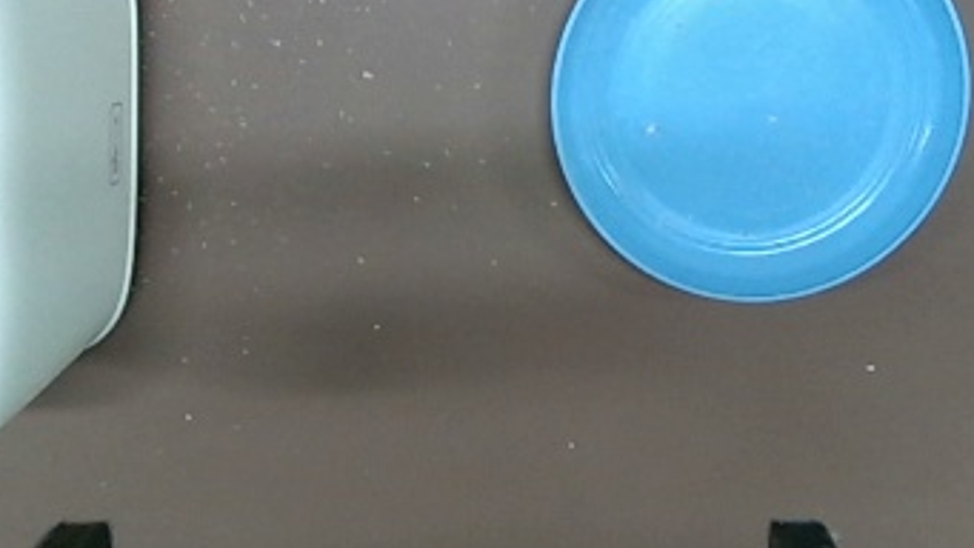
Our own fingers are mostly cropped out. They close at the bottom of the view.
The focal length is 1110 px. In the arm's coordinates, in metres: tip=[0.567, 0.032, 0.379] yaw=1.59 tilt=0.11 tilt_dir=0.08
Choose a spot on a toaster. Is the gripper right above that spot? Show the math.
Toaster: pixel (24, 144)
Where the gripper would land: (488, 100)
Gap right in the picture: about -0.168 m
Gap up in the picture: about 0.011 m, after correcting for the viewing angle (in raw pixels, the point is below the landing spot)
Picture right, in the arm's axes = (cos(yaw), sin(yaw)) = (cos(1.59), sin(1.59)) = (-0.019, 1.000)
Picture up, in the arm's axes = (-sin(yaw), cos(yaw)) = (-1.000, -0.019)
Move = gap right * picture right + gap up * picture up = -0.168 * (-0.019, 1.000) + 0.011 * (-1.000, -0.019) = (-0.008, -0.168) m
New position = tip + move = (0.567, 0.032) + (-0.008, -0.168) = (0.559, -0.136) m
Distance to move = sqrt((-0.008)^2 + (-0.168)^2) = 0.168 m
Lined up (within 0.02 m)? 0.168 >= 0.02, so no
